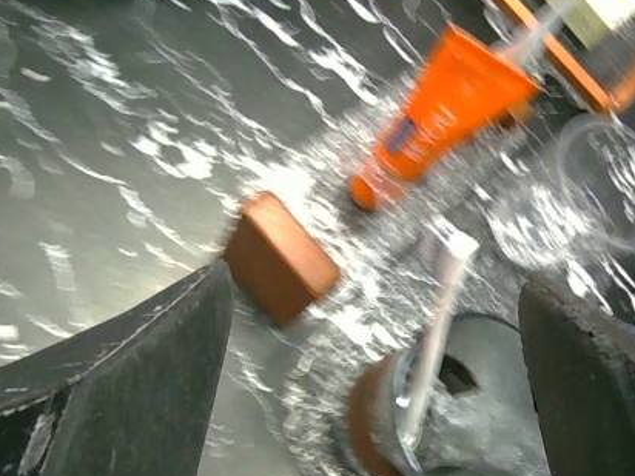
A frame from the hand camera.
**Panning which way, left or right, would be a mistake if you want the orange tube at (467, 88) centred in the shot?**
left

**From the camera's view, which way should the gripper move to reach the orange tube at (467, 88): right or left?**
right

